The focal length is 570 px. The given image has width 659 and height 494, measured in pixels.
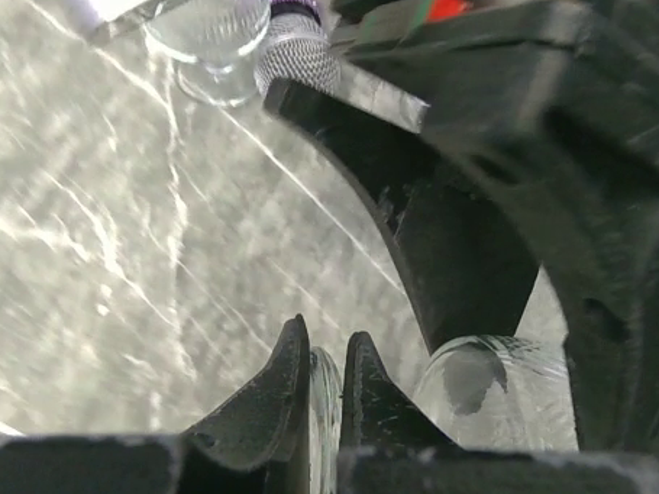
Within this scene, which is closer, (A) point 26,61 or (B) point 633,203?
(B) point 633,203

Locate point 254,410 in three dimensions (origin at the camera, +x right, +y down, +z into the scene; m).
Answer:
(-0.012, 0.026, 0.090)

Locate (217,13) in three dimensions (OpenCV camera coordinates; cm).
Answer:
(-5.6, -11.7, 29.4)

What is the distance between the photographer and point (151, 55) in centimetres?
36.7

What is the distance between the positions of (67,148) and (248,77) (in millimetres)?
114

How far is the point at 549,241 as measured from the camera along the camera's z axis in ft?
0.27

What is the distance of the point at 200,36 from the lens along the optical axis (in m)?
0.30

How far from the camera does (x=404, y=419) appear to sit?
8.5cm

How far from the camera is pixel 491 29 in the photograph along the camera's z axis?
69mm

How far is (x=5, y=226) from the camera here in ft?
1.04

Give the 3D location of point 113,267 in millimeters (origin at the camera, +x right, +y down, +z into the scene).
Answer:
(-114, 11, 307)

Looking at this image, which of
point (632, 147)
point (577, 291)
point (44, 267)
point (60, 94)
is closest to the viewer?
point (632, 147)

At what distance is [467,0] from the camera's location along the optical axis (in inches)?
3.44

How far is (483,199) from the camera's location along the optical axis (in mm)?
170

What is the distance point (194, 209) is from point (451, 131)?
26.7 centimetres

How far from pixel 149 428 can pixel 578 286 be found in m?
0.24

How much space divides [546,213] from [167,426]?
24.3cm

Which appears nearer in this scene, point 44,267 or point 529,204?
point 529,204

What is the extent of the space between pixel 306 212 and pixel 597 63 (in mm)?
264

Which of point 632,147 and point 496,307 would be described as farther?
point 496,307

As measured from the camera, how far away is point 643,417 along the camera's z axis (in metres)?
0.10

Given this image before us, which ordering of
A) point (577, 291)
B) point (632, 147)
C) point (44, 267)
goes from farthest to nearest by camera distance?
1. point (44, 267)
2. point (577, 291)
3. point (632, 147)

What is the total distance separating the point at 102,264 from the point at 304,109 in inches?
7.93
